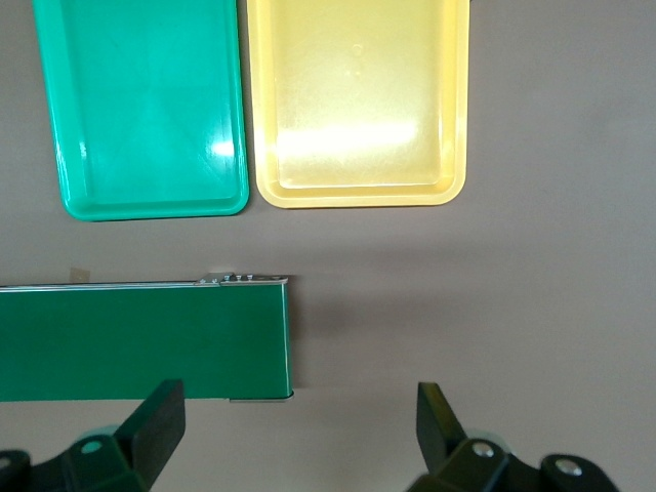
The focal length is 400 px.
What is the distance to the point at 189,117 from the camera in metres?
0.52

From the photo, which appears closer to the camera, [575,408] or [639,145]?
[639,145]

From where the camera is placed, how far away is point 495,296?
0.55 metres

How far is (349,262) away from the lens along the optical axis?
21.49 inches

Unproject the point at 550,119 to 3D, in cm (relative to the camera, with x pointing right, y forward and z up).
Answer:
(28.4, 50.6, 16.5)

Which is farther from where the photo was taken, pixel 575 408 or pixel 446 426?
pixel 575 408

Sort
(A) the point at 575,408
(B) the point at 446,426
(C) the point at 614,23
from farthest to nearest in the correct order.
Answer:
1. (A) the point at 575,408
2. (C) the point at 614,23
3. (B) the point at 446,426

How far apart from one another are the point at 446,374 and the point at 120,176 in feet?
1.75

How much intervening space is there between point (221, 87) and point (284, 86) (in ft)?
0.27

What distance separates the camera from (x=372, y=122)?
1.693 ft

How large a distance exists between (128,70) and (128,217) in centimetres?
19.4

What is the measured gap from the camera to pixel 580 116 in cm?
50.4

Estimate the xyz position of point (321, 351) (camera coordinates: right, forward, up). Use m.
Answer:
(-0.013, 0.566, -0.147)

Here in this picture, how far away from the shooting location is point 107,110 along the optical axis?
1.728 feet

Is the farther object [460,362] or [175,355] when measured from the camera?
[460,362]

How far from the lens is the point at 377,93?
0.51 m

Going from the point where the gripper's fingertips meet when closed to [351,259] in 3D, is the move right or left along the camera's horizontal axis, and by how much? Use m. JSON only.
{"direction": "right", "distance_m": 0.039}

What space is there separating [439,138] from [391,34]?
145 mm

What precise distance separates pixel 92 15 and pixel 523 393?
30.58 inches

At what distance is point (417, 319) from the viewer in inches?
21.82

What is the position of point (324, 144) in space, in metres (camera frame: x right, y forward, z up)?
(-0.008, 0.523, 0.137)

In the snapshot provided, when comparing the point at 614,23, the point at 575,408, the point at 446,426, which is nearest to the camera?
the point at 446,426

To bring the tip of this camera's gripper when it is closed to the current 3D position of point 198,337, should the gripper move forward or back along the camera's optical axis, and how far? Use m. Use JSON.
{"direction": "forward", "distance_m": 0.333}

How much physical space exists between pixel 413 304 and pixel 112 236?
0.43m

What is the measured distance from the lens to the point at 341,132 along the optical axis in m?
0.52

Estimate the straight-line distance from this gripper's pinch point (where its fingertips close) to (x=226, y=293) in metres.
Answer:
0.34

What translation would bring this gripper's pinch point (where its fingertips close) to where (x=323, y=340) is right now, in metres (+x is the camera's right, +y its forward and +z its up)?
(0.001, 0.400, -0.073)
